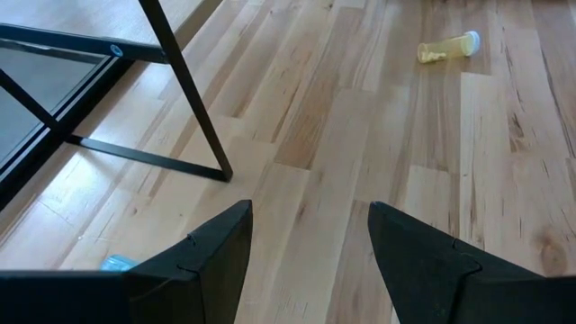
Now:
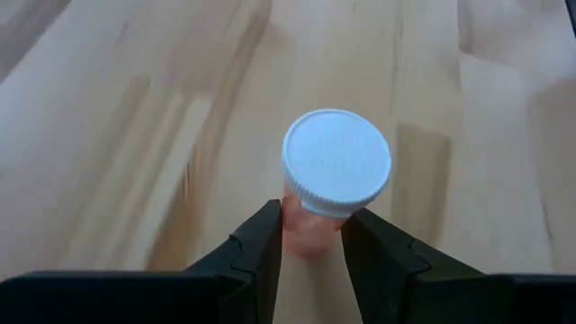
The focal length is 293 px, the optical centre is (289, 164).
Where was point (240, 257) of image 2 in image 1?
on the gripper
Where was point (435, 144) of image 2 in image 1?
out of view
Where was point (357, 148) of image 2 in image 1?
out of view
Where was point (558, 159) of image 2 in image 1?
out of view
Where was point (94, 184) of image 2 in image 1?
out of view
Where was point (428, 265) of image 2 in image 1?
on the gripper
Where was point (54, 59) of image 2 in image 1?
out of view
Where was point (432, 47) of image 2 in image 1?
out of view
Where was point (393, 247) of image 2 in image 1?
on the gripper
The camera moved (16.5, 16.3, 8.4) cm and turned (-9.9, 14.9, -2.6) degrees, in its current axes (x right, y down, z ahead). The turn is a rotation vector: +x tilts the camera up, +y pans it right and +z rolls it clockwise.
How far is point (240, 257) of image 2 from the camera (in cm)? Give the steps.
In image 1: it moves with the camera, so can't triangulate
Depth ≈ 6.3 cm
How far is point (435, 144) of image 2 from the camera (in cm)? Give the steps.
In image 1: out of view, so can't triangulate
Depth ≈ 15.1 cm
